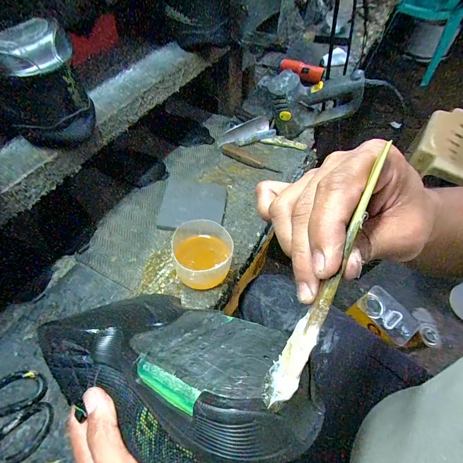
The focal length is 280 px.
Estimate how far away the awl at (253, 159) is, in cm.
62.9
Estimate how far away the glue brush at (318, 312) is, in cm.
14.2
